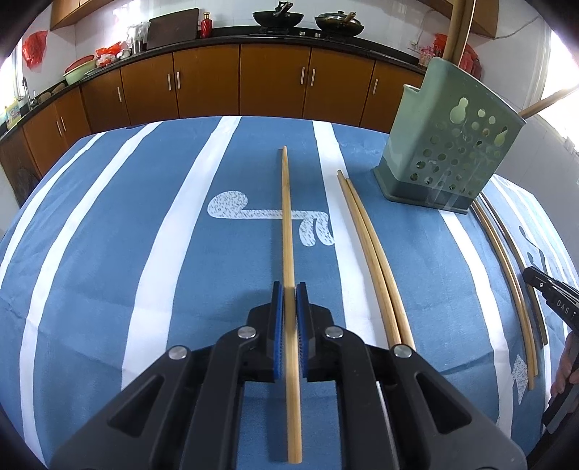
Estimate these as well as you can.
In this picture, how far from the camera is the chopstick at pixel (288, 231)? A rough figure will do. It's roughly 16 cm from the lens.
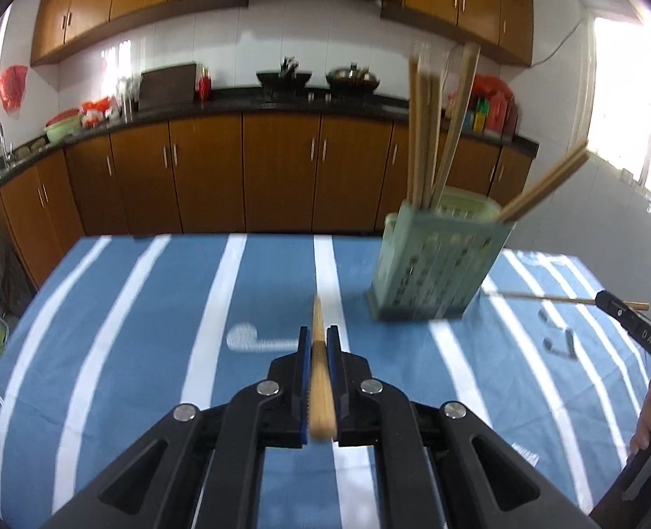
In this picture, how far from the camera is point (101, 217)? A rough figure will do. It's roughly 123 cm from the lens.
